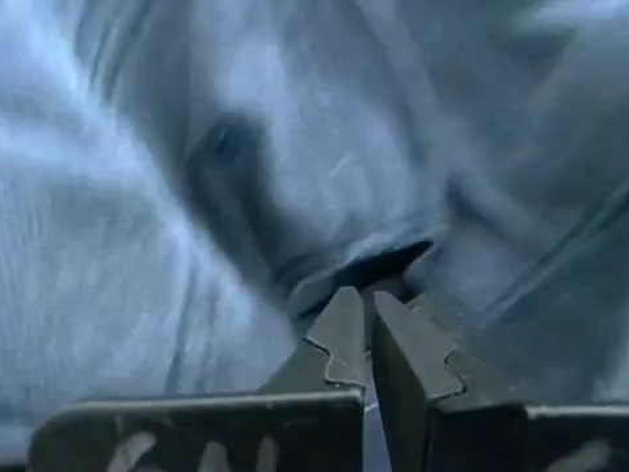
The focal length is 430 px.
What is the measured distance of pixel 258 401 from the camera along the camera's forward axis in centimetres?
3.6

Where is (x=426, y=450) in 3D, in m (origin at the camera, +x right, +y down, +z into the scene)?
(0.017, 0.033, 0.064)

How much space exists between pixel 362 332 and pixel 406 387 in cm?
1.3

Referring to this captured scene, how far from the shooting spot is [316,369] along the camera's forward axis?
0.066 m

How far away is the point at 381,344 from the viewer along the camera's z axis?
0.088m

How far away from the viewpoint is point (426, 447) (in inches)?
2.51

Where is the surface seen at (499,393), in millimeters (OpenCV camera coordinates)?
(27, 23, 59)

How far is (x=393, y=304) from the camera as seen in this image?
0.095m

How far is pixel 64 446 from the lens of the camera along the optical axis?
0.122 ft

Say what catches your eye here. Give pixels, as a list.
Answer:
- blue denim hat (182, 262)

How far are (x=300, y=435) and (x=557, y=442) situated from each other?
23 millimetres

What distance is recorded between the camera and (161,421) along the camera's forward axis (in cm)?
3.6

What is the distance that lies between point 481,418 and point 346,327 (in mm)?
37

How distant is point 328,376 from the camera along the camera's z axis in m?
0.064
